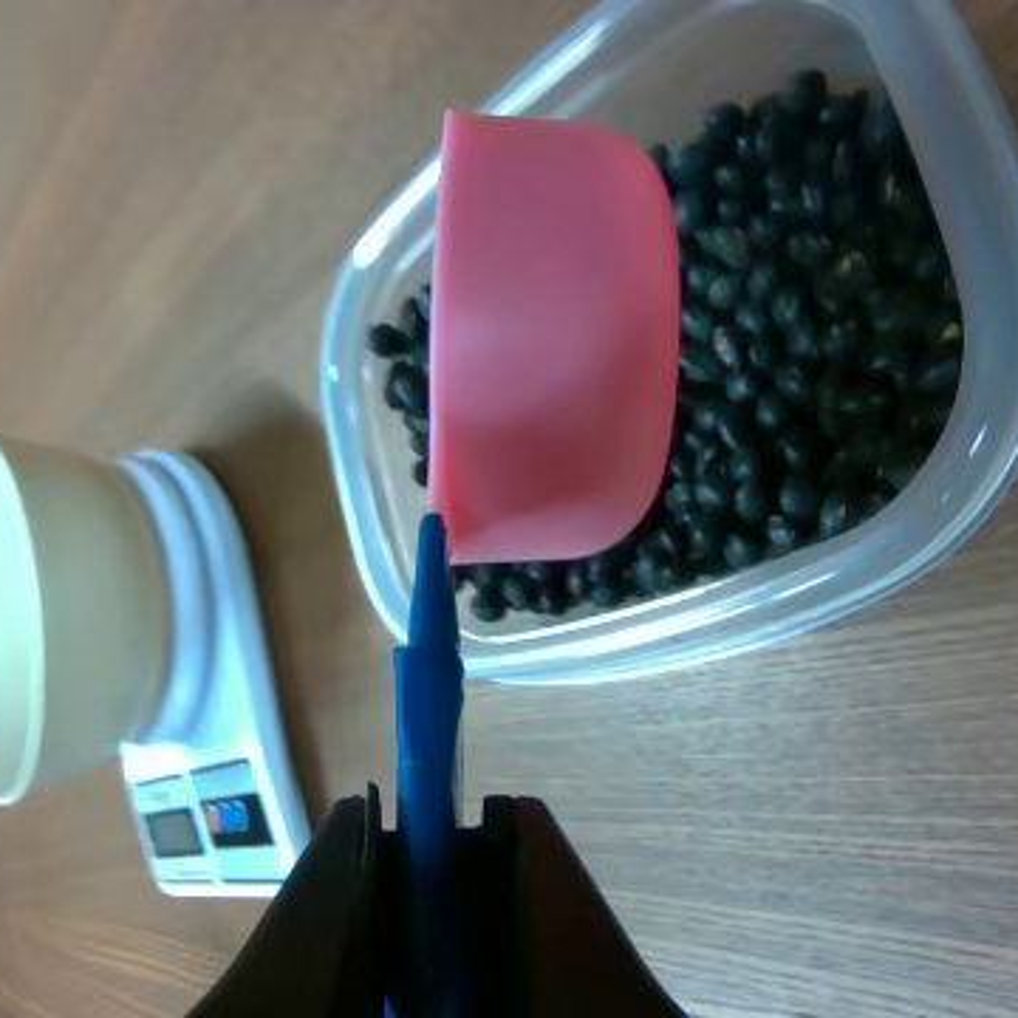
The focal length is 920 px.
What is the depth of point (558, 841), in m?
0.08
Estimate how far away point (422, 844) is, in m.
0.08
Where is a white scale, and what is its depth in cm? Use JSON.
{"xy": [207, 767], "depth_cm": 42.4}
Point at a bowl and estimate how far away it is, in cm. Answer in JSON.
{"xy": [654, 57], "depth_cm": 17.4}
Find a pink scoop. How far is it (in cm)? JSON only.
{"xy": [552, 264], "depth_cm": 12.5}
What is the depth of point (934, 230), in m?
0.17
